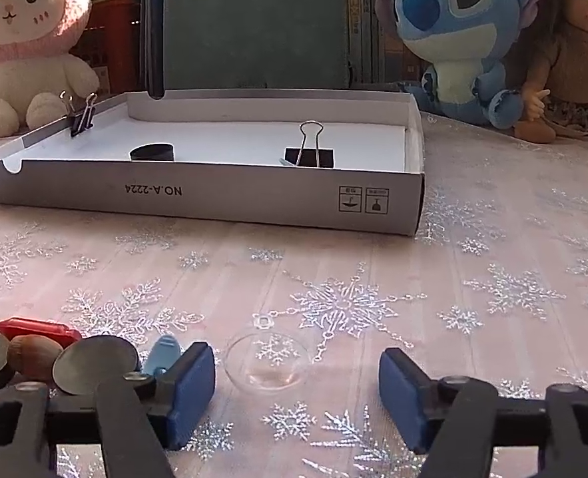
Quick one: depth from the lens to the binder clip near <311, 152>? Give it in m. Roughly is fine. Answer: 0.34 metres
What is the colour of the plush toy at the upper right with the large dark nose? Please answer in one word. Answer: Blue
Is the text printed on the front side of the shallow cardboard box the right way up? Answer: No, the text on the front of the box appears upside down.
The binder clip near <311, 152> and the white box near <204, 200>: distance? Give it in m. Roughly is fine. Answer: 0.09 metres
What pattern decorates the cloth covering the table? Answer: Shiny silver snowflakes
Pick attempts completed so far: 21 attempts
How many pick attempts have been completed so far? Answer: A total of 21 attempts have been completed so far.
